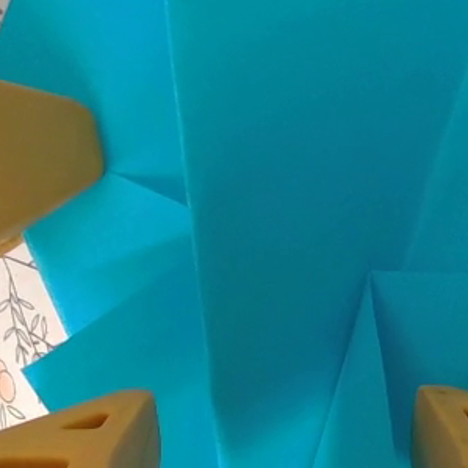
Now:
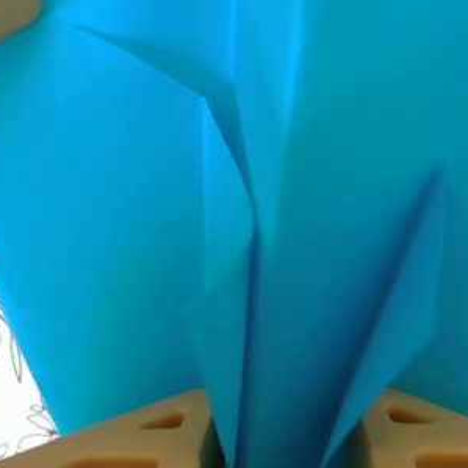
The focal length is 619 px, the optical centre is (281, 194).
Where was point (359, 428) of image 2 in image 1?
on the gripper
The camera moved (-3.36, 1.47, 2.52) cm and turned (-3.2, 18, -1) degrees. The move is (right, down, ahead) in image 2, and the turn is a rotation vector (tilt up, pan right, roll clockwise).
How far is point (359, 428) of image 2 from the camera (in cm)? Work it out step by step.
In image 1: it moves with the camera, so can't triangulate
Depth by eye ≈ 7.9 cm
